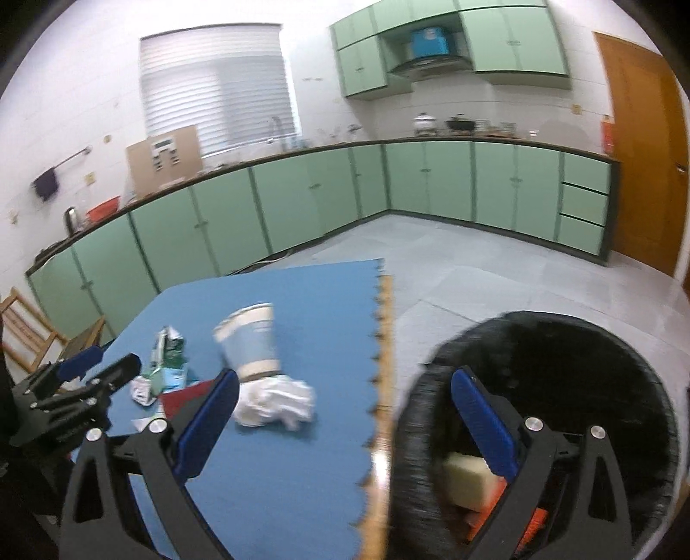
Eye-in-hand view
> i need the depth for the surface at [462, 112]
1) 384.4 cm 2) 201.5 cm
2
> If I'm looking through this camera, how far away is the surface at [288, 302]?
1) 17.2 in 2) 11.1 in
1
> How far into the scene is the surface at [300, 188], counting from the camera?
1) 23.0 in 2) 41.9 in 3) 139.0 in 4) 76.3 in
4
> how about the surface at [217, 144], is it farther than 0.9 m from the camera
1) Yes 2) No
1
